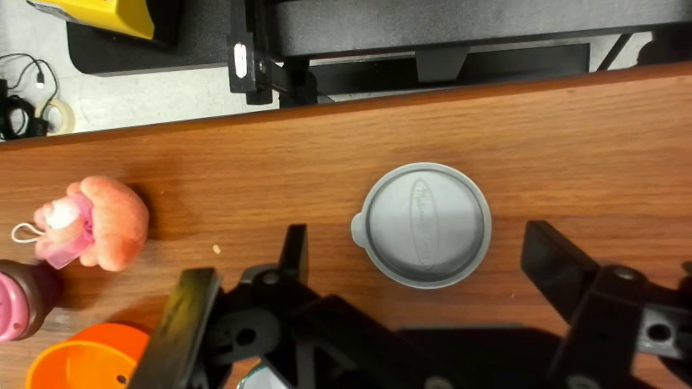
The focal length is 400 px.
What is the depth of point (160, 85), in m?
1.025
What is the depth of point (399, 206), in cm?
20.6
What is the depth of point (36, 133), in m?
1.101
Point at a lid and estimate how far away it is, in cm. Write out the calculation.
Pixel: (426, 225)
Opposite edges: (382, 177), (470, 274)
Size in pixels = sqrt((470 - 382)^2 + (274 - 177)^2) = 131 px
Real size ≈ 6.6 cm
Depth = focal length * real size / size in pixels = 400 * 6.6 / 131 = 20.2 cm
